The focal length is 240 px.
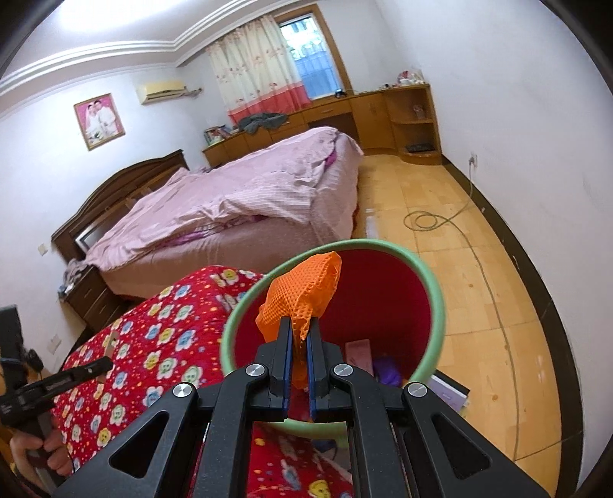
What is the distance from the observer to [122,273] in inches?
50.47

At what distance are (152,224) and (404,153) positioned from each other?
2.381 m

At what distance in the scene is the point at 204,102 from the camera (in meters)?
2.993

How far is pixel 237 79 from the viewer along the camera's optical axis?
2641 millimetres

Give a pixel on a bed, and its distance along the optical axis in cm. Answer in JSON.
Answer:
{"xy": [245, 199], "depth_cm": 79.2}

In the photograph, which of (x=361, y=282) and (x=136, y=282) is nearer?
(x=361, y=282)

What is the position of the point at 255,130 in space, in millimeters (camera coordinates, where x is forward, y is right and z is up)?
(2840, -628, 1802)

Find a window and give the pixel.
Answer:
[314,61]

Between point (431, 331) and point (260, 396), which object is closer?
point (260, 396)

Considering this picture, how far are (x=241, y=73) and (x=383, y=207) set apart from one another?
2942 millimetres

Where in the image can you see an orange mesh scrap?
(306, 290)

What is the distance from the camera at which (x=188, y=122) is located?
2892 millimetres

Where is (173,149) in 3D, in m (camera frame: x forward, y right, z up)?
(2.669, -1.768, 1.568)

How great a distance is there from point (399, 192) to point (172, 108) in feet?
10.718

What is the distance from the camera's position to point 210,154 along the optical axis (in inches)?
128.31

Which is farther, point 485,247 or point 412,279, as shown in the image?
point 485,247

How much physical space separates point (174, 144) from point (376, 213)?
288.1 cm

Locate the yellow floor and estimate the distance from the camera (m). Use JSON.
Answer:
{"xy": [459, 290], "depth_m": 0.822}

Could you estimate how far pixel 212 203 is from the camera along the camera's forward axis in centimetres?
98.3

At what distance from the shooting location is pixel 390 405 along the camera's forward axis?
6.5 cm

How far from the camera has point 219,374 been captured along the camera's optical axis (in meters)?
0.235
